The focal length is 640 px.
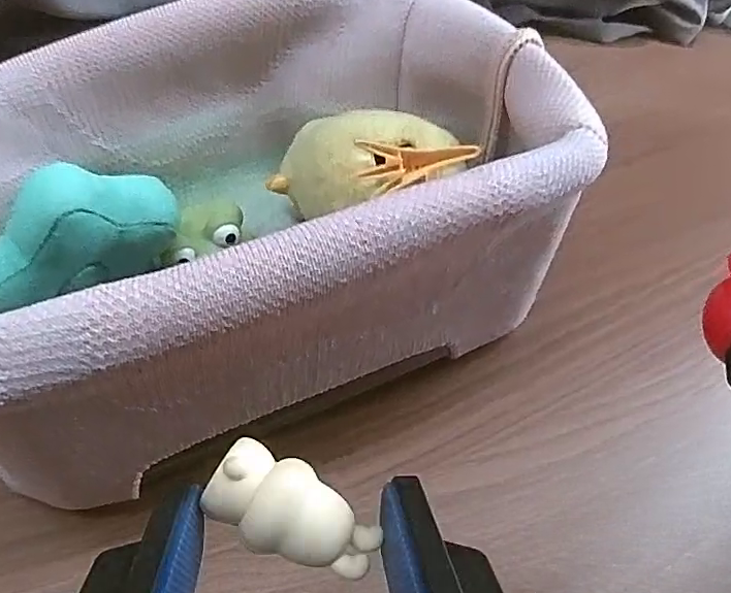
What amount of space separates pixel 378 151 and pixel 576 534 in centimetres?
14.9

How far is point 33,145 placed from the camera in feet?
0.704

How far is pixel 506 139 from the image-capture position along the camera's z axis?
0.230 meters

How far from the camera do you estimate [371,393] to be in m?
0.246

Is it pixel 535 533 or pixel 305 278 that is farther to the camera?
pixel 535 533

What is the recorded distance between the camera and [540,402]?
245 millimetres

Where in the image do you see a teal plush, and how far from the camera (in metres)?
(72,228), 0.172 metres

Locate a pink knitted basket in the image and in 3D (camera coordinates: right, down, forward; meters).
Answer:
[246,326], at (-0.029, 0.007, 0.151)

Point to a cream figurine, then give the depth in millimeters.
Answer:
(288,508), 108 millimeters

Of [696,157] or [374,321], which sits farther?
[696,157]

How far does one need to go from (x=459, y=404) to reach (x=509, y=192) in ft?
0.333

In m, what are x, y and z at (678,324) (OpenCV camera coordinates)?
(0.148, 0.011, 0.274)

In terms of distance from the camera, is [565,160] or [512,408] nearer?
[565,160]

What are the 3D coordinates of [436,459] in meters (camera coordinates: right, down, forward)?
(0.027, 0.059, 0.227)

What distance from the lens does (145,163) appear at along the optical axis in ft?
0.818

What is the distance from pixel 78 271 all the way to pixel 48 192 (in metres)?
0.031

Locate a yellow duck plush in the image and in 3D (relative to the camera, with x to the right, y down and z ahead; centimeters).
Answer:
[362,144], at (0.0, -5.1, 21.0)

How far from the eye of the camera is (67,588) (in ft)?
0.611

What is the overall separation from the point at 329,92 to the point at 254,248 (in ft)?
0.464

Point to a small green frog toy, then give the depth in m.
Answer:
(213, 228), 0.222 m

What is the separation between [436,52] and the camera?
0.787ft

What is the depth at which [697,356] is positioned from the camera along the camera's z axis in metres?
0.261
